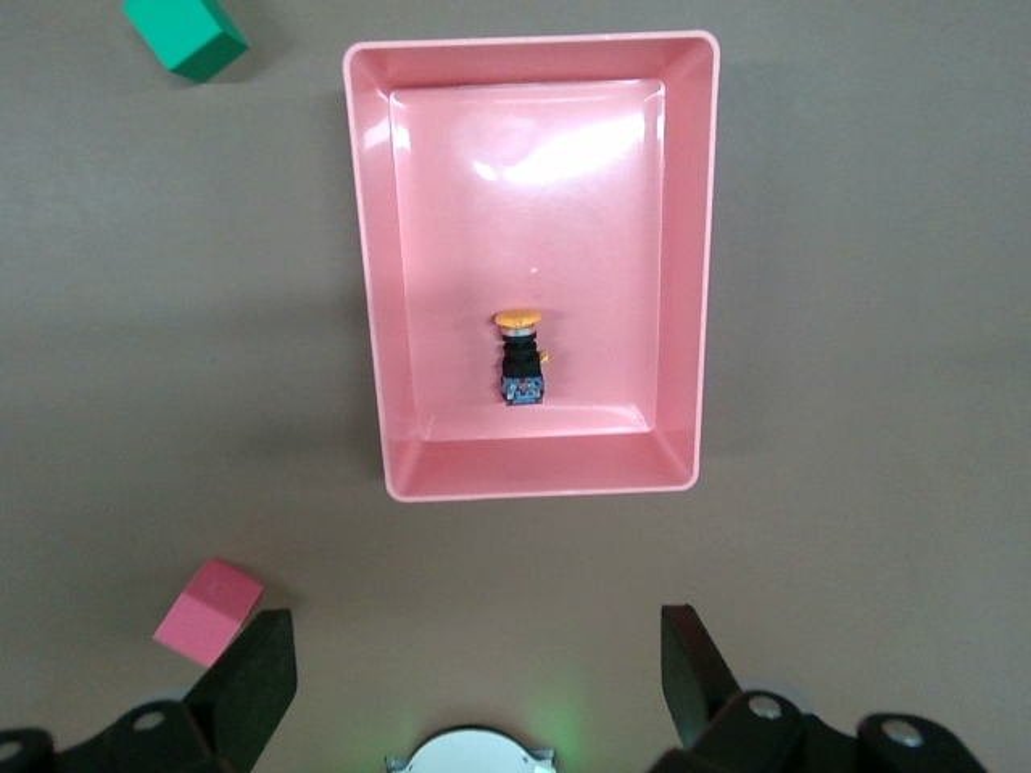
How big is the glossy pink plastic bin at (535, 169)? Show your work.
True span ≈ 32.2 cm
Edge pixels: (530, 39), (545, 492)
Apparent span = √((545 - 530)² + (492 - 39)²) = 453 px
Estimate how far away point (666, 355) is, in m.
0.53
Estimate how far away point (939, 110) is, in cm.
49.6
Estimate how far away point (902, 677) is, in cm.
66.4
